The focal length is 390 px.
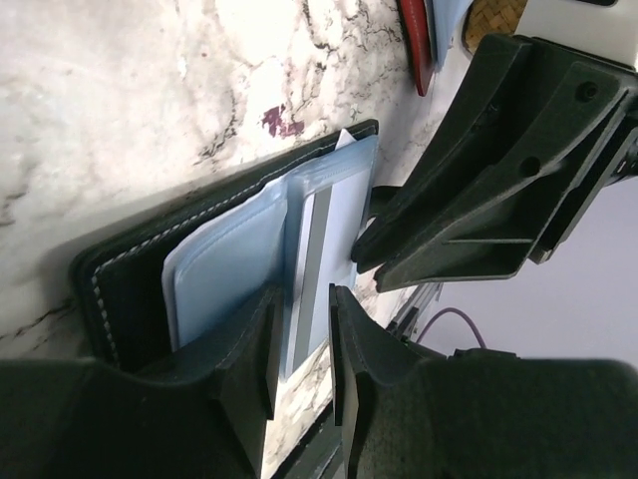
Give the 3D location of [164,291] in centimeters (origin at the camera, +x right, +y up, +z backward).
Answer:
(-3.7, -1.1, -9.2)

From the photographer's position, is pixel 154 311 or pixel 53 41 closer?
pixel 53 41

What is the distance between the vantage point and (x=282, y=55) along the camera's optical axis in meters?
0.116

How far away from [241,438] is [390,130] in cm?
18.6

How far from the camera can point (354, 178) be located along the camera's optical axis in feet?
0.541

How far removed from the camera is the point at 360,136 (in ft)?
0.585

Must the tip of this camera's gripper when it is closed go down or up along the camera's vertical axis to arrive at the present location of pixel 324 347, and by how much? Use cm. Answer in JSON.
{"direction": "down", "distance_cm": 4.6}

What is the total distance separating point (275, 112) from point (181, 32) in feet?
0.138

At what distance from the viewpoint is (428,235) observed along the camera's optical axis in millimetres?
170

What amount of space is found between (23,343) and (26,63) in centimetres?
5.1

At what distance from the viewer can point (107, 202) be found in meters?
0.080

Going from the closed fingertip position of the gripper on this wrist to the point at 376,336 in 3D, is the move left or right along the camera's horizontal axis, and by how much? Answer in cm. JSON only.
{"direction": "right", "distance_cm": 2.0}

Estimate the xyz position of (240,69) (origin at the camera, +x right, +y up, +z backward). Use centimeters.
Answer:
(-2.1, 4.6, -10.2)

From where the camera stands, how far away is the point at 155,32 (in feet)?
0.254

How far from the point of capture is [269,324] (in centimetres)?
12.3

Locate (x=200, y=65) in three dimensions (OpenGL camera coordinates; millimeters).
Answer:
(-28, 42, -90)

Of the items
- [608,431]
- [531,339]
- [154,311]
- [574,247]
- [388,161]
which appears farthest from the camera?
[531,339]

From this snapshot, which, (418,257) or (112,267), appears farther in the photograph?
(418,257)

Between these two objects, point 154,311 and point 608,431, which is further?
point 154,311

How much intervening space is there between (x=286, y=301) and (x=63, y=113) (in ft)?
0.330

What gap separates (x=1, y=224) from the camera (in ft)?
0.211

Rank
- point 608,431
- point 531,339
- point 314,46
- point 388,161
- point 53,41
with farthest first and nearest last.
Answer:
point 531,339 > point 388,161 > point 314,46 > point 53,41 > point 608,431

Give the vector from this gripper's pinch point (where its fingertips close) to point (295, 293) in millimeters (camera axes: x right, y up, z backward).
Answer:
(-4, 0, -2)

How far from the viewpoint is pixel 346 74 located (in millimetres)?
155

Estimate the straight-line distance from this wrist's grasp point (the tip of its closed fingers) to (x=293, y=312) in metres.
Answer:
0.011

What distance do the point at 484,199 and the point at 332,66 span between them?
0.270ft

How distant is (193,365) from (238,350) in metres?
0.012
